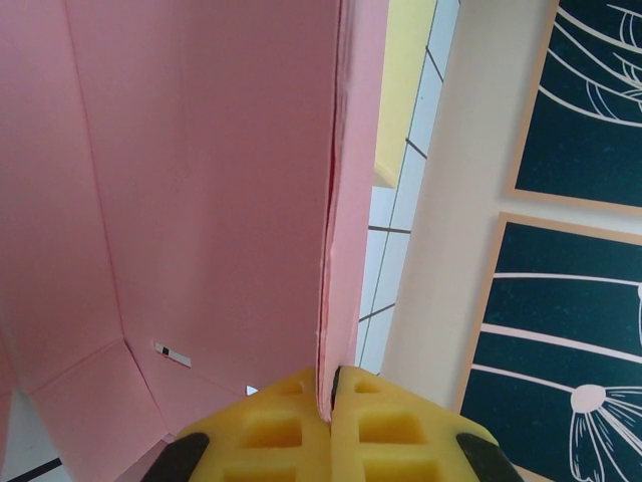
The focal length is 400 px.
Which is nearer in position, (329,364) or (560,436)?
(329,364)

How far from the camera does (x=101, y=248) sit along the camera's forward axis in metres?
0.144

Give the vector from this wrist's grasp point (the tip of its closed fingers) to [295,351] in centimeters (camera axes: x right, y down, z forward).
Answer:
(-0.9, -0.4, 1.9)

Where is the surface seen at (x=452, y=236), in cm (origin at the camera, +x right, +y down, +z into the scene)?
(18.2, -1.2, 54.4)

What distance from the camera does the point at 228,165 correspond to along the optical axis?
10.8cm

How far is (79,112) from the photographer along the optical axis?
0.125 m

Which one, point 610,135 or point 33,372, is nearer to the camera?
point 33,372

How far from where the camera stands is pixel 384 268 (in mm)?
464

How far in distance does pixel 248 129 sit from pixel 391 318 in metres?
0.477

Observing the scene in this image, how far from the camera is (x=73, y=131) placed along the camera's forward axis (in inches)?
4.94

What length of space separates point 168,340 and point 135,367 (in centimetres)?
2.9

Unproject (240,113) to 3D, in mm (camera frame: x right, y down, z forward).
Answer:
(-21, -33, 101)

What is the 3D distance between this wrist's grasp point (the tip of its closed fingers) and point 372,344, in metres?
0.408

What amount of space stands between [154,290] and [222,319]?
0.103 feet

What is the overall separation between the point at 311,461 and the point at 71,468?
142 mm

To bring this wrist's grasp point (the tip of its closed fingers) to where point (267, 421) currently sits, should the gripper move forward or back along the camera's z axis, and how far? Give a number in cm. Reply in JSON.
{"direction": "back", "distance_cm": 2.3}

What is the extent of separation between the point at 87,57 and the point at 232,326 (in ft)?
0.304

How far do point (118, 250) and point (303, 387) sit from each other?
0.098 meters

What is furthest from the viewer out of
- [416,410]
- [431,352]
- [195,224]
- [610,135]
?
[431,352]

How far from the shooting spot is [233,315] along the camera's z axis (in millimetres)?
126

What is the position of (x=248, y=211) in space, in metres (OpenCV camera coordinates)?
(-0.020, -0.009, 0.110)

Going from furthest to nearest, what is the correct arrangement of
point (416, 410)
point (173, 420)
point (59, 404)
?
1. point (173, 420)
2. point (59, 404)
3. point (416, 410)

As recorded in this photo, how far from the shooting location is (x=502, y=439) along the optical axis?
0.519 metres

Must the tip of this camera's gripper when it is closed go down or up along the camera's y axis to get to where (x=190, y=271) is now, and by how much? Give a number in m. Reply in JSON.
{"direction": "up", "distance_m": 0.026}

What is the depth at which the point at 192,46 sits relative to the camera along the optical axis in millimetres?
102

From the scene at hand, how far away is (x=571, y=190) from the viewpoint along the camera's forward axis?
0.485m

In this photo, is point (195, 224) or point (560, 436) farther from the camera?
point (560, 436)
